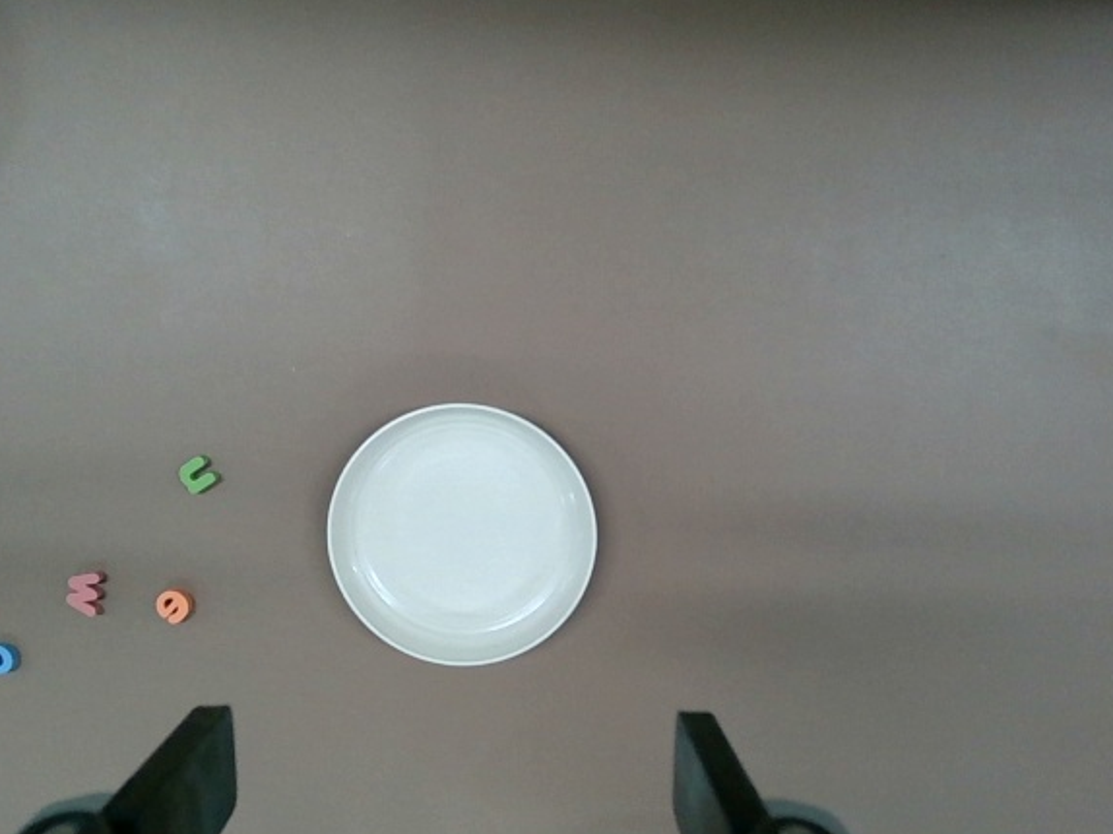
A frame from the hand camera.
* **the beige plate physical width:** 20.0 centimetres
